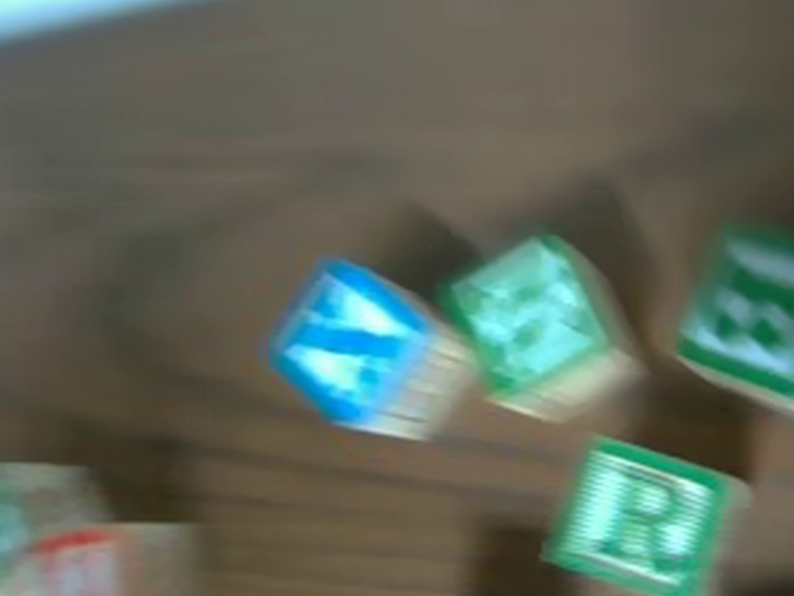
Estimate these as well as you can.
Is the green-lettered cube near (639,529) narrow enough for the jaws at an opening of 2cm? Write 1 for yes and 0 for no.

0

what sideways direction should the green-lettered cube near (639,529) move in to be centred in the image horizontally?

Left

